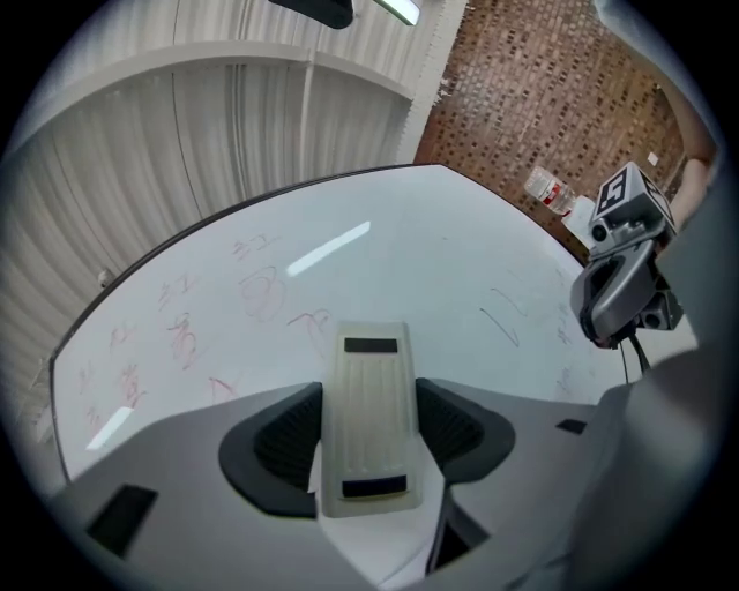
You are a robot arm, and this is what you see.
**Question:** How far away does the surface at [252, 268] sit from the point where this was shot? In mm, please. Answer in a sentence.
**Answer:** Seen from the camera, the surface at [252, 268] lies at a depth of 167 mm.

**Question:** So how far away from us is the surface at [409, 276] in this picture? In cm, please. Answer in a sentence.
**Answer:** The range from the camera to the surface at [409, 276] is 19.7 cm.

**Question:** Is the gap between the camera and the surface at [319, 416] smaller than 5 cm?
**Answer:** nope

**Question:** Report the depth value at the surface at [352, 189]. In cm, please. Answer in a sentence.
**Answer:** The surface at [352, 189] sits 30.1 cm from the camera.

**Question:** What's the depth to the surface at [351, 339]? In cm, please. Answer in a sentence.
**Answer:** The surface at [351, 339] lies at roughly 11.0 cm from the camera.

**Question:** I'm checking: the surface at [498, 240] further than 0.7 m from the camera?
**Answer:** nope

